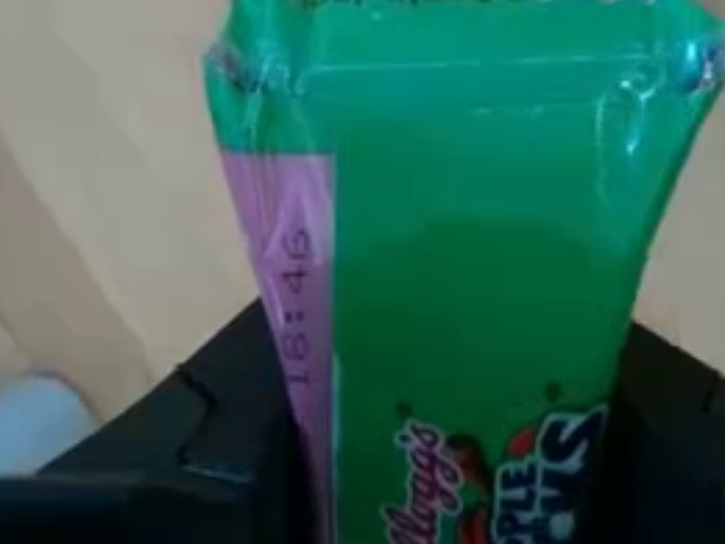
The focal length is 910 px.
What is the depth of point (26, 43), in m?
0.353
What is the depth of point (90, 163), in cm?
36.0
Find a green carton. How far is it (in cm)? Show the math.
Location: (467, 246)
Edges: (237, 215), (628, 328)
Apparent span = √((628 − 237)² + (328 − 215)²) = 407 px
Real span ≈ 3.1 cm
Depth = focal length × real span / apparent span = 910 × 3.1 / 407 = 6.9 cm
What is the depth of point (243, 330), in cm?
8.4
